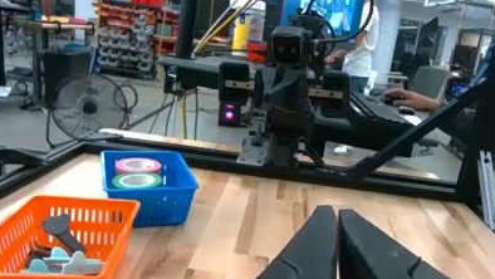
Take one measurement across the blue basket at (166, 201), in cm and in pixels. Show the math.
Physical size ≈ 11.0 cm
Edges: (104, 189), (196, 189)
Size in pixels = 196 − 104 = 92 px
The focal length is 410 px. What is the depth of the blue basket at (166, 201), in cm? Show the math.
Distance = focal length × physical size ÷ size in pixels = 410 × 11.0 ÷ 92 = 49.0 cm
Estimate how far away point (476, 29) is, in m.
3.686
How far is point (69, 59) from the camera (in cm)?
308.8
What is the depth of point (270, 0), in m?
1.343
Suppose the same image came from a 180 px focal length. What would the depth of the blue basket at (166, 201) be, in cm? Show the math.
Distance = focal length × physical size ÷ size in pixels = 180 × 11.0 ÷ 92 = 21.5 cm
